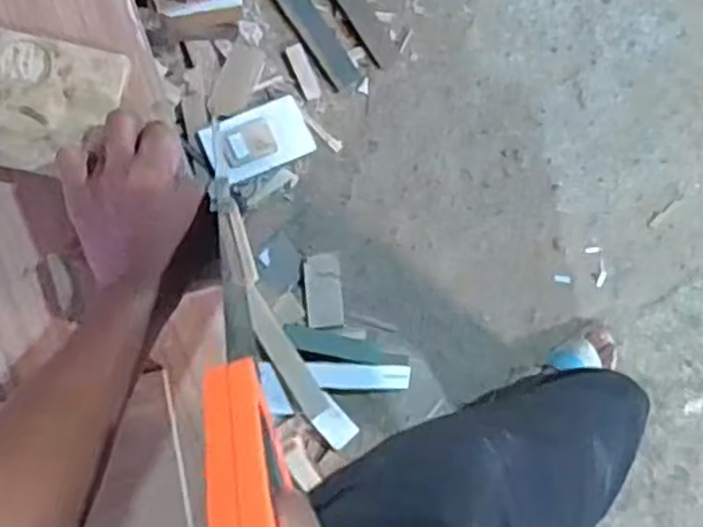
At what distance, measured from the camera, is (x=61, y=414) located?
392 millimetres

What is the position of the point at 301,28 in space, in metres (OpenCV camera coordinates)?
(-0.081, -0.402, 1.304)

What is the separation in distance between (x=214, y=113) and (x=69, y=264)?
0.75 meters

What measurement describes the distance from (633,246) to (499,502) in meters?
0.91

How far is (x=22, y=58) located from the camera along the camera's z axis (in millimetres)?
556

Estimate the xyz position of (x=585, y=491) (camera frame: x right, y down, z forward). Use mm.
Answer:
(190, 182, 612)

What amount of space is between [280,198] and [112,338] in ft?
2.78

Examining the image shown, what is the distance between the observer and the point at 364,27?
131.4 centimetres

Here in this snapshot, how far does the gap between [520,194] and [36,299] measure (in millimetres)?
916

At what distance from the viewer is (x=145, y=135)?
53.5 cm

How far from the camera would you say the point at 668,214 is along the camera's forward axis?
131.9cm

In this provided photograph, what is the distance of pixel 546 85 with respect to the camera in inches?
52.09

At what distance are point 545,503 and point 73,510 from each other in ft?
1.10

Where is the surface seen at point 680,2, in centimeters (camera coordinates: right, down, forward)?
(59.8, -47.6, 130.8)

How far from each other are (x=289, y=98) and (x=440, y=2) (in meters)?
0.32

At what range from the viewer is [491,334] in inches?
52.17

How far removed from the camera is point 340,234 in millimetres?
1307

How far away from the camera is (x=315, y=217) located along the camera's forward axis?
130.0cm
